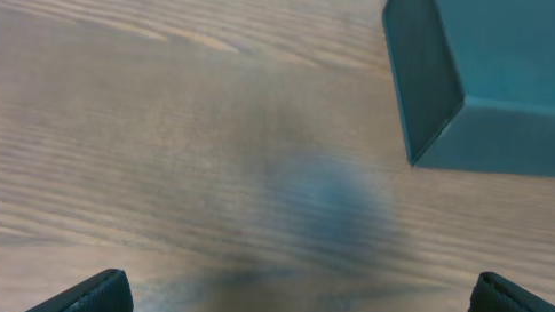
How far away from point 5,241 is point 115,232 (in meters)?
0.060

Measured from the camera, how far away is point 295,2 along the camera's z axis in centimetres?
36.6

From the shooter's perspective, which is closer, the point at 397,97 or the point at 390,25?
the point at 397,97

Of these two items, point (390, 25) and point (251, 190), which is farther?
point (390, 25)

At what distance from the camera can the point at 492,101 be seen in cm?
22.0

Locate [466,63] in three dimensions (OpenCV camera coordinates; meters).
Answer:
(0.122, -0.060, 0.232)

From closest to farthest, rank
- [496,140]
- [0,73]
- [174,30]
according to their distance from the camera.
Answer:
[496,140]
[0,73]
[174,30]

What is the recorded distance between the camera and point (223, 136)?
0.278 metres

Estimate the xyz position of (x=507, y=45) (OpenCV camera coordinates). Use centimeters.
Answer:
(15.8, -7.6, 24.6)

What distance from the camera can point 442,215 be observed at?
26.7cm

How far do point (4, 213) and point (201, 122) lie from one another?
5.28 inches

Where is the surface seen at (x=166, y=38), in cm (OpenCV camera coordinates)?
(-9.3, -10.0, 32.1)

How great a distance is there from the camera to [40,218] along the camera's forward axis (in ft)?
0.763

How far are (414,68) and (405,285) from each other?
0.165 meters

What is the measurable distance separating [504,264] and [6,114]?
36.4 centimetres

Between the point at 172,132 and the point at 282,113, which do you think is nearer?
the point at 172,132

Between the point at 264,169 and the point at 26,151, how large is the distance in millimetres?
158

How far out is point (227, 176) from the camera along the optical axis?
0.262 meters

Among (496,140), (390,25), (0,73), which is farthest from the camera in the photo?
(390,25)

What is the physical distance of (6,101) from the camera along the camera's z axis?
27.0 cm

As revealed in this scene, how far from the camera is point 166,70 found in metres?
0.303

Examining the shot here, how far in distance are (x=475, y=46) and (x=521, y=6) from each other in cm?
7.3

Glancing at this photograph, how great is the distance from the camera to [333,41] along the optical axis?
1.133 feet
